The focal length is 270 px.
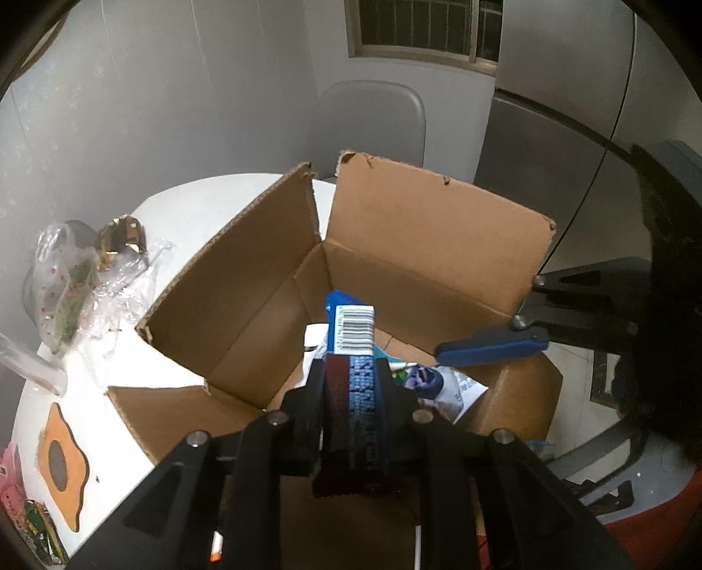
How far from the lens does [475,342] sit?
0.404ft

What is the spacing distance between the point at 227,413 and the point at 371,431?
0.091 metres

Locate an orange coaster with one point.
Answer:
(62,461)

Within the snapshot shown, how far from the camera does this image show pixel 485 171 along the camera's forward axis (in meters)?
0.791

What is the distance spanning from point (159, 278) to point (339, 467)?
41.5cm

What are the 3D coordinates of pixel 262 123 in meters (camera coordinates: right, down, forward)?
(-0.480, -0.946, 1.194)

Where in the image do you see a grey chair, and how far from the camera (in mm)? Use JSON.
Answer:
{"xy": [373, 119], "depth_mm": 762}

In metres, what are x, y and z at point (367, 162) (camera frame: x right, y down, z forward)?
(0.012, -0.089, 0.163)

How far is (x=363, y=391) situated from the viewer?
0.348 feet

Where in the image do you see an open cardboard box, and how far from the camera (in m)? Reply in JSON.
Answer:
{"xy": [417, 246], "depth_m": 0.170}

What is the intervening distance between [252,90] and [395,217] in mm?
1407

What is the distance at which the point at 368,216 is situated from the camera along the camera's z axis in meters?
0.177

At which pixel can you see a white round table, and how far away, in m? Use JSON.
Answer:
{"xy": [189, 197], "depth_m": 0.470}

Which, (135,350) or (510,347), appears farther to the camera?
(135,350)

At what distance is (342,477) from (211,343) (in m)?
0.103

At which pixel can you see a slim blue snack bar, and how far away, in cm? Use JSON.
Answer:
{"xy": [353, 329], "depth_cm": 12.9}

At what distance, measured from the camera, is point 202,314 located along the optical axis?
0.123 m

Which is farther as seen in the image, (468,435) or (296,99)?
(296,99)

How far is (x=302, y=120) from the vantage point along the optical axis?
1465 millimetres

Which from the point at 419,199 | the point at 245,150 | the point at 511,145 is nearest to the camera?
the point at 419,199

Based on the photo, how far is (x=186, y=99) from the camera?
733 mm

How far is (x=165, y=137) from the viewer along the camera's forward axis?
750mm
